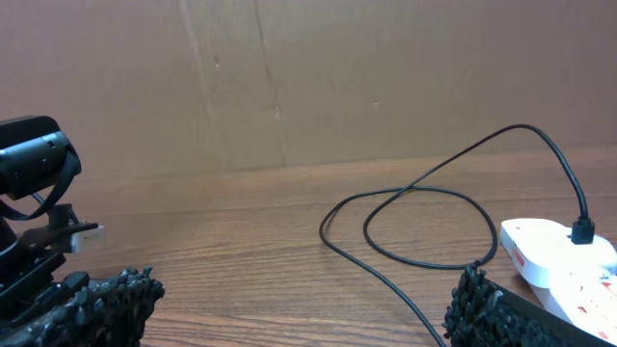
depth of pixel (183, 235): 48.3 cm
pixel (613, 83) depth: 49.8 cm
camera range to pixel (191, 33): 58.1 cm
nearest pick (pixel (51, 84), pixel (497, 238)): pixel (497, 238)
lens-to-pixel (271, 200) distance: 54.0 cm
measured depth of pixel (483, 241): 36.3 cm
